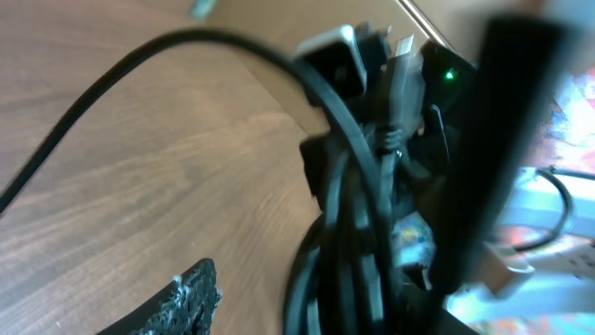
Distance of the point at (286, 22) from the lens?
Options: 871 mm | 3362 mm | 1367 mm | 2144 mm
871 mm
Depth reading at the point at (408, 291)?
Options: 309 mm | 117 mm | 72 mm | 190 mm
72 mm
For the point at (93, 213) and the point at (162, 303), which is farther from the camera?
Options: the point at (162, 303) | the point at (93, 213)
the point at (93, 213)
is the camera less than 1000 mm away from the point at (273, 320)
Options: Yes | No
Yes
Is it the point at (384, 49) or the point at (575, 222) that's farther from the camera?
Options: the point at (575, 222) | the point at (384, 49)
the point at (575, 222)
